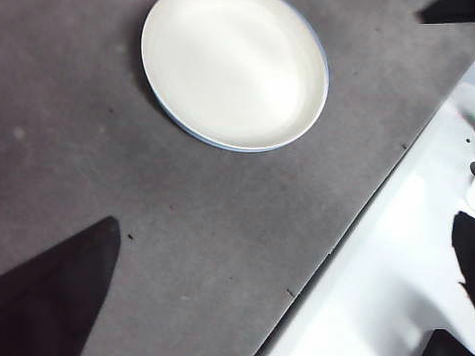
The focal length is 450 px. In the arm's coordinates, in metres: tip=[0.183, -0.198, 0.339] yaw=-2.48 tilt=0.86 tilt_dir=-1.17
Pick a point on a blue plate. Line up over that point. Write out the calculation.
Blue plate: at (185, 127)
Where the gripper would land: (188, 310)
Offset right in the picture: about -0.020 m
Offset up in the picture: about 0.163 m
Picture right, in the arm's axes = (cos(yaw), sin(yaw)) = (cos(-2.48), sin(-2.48)) = (-0.789, -0.614)
Picture up, in the arm's axes = (-sin(yaw), cos(yaw)) = (0.614, -0.789)
Move = offset right * picture right + offset up * picture up = -0.020 * (-0.789, -0.614) + 0.163 * (0.614, -0.789) = (0.116, -0.116) m
New position = tip + move = (0.183, -0.198) + (0.116, -0.116) = (0.299, -0.314) m
Distance to move = sqrt(0.116^2 + (-0.116)^2) = 0.164 m
Lined up already (within 0.02 m)? 0.164 >= 0.02, so no
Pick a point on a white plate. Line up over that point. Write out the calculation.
White plate: at (233, 63)
Where the gripper would land: (188, 310)
Offset right in the picture: about 0.024 m
Offset up in the picture: about 0.251 m
Picture right, in the arm's axes = (cos(yaw), sin(yaw)) = (cos(-2.48), sin(-2.48)) = (-0.789, -0.614)
Picture up, in the arm's axes = (-sin(yaw), cos(yaw)) = (0.614, -0.789)
Move = offset right * picture right + offset up * picture up = 0.024 * (-0.789, -0.614) + 0.251 * (0.614, -0.789) = (0.135, -0.213) m
New position = tip + move = (0.183, -0.198) + (0.135, -0.213) = (0.318, -0.411) m
Distance to move = sqrt(0.135^2 + (-0.213)^2) = 0.252 m
Lined up already (within 0.02 m)? 0.252 >= 0.02, so no
